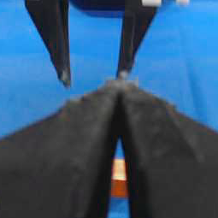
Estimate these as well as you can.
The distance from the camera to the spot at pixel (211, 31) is 58.8 cm.
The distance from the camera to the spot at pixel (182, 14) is 61.8 cm.
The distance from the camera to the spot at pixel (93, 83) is 51.1 cm.
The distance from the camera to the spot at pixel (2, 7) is 62.7 cm.
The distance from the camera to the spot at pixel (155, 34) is 58.2 cm.
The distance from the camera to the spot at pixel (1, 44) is 56.4 cm.
